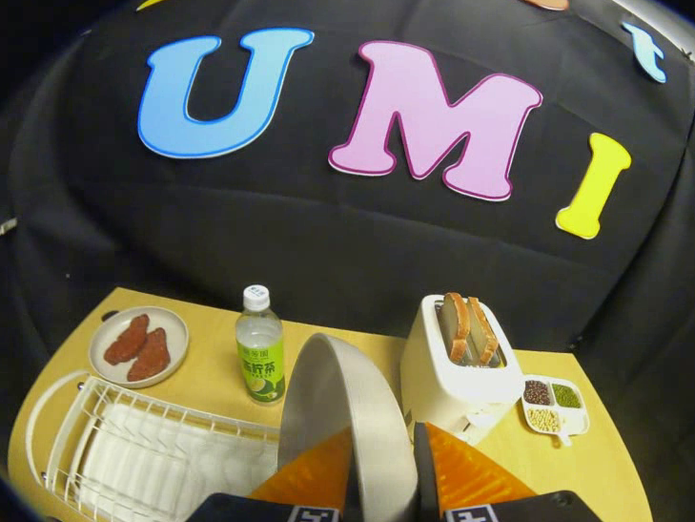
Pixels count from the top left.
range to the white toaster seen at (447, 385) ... 0.307 m
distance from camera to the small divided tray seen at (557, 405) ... 0.417 m
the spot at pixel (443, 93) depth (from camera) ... 0.442 m
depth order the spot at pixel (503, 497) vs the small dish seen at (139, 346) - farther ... the small dish seen at (139, 346)
